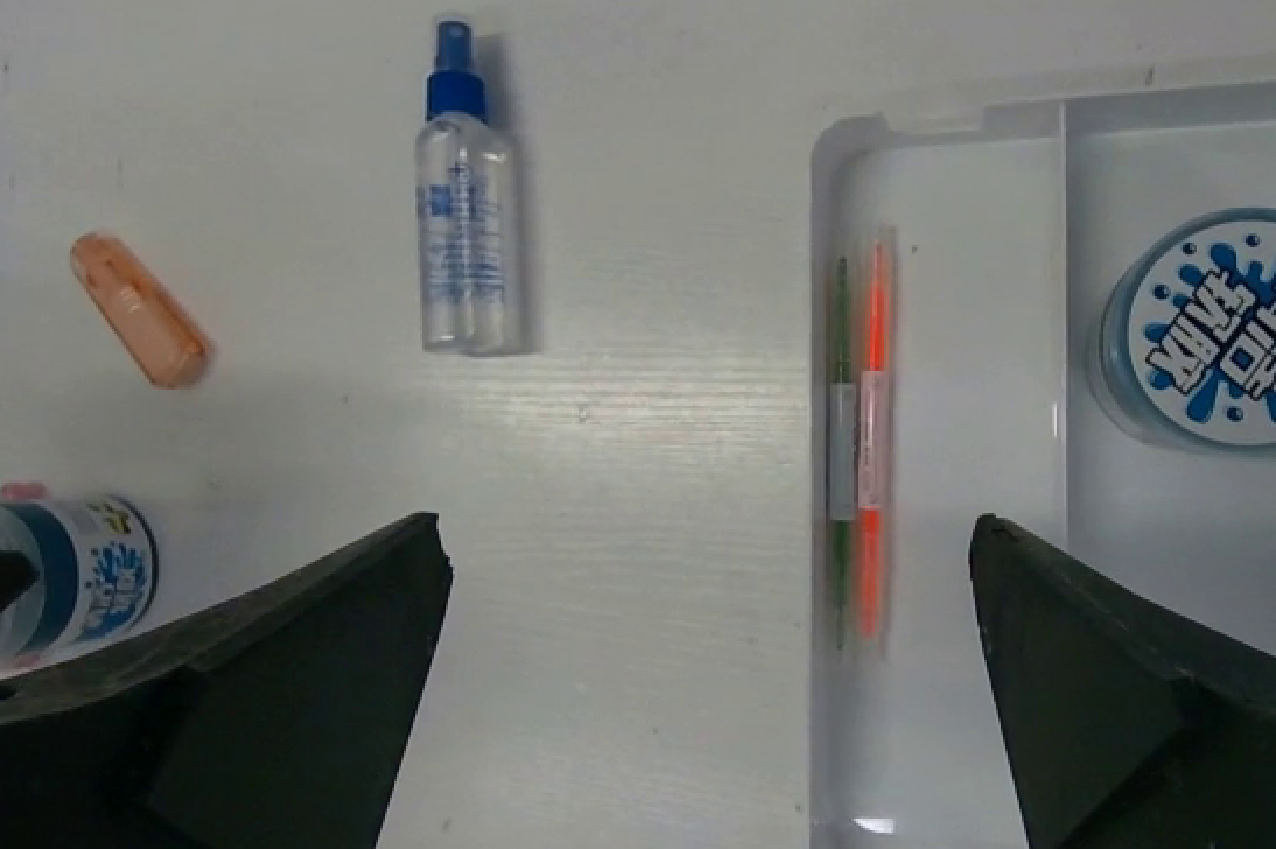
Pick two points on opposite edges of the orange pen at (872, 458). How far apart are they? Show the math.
Actual size ≈ 14.4 cm
Endpoints: (868, 640), (879, 234)
Size in pixels = sqrt((879 - 868)^2 + (640 - 234)^2) = 406 px
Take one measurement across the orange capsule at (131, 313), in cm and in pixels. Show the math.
Actual size ≈ 2.7 cm
Endpoints: (113, 327), (165, 290)
Size in pixels = sqrt((165 - 113)^2 + (327 - 290)^2) = 64 px
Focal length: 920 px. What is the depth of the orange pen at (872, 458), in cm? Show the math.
Distance = focal length * actual size / size in pixels = 920 * 14.4 / 406 = 32.6 cm
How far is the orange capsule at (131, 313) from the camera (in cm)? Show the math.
Distance = focal length * actual size / size in pixels = 920 * 2.7 / 64 = 38.8 cm
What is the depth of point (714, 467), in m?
0.341
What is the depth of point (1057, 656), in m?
0.108
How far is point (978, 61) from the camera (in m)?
0.321
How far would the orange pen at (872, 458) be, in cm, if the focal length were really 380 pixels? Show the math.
Distance = focal length * actual size / size in pixels = 380 * 14.4 / 406 = 13.5 cm
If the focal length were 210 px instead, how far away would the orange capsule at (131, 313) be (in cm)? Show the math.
Distance = focal length * actual size / size in pixels = 210 * 2.7 / 64 = 8.9 cm
